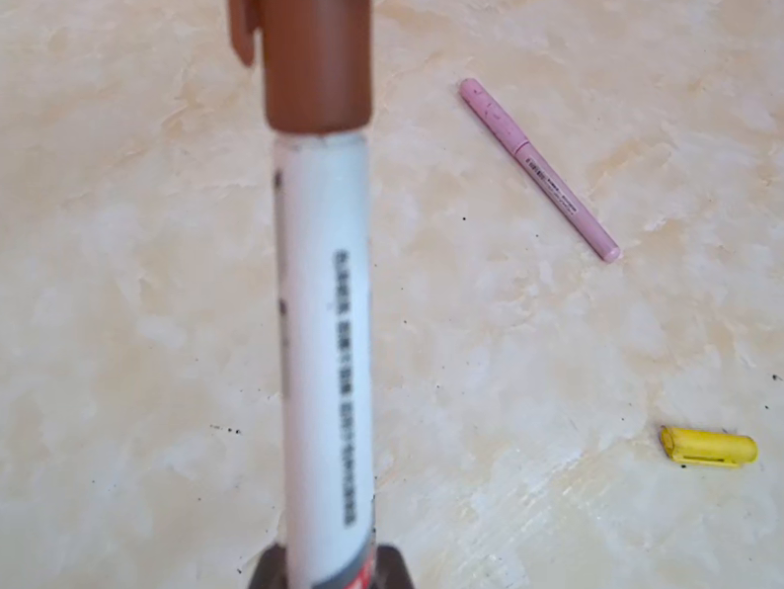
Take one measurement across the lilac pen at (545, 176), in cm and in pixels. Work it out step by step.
Physical span ≈ 13.9 cm
Edges: (462, 80), (617, 259)
Span in the image = sqrt((617 - 462)^2 + (259 - 80)^2) = 237 px
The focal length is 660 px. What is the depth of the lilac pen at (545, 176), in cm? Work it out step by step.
Depth = focal length * physical span / span in the image = 660 * 13.9 / 237 = 38.7 cm
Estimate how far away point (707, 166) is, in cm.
41.6
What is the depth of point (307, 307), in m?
0.070
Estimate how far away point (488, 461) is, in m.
0.306
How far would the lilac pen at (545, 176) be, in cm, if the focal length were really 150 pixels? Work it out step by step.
Depth = focal length * physical span / span in the image = 150 * 13.9 / 237 = 8.8 cm
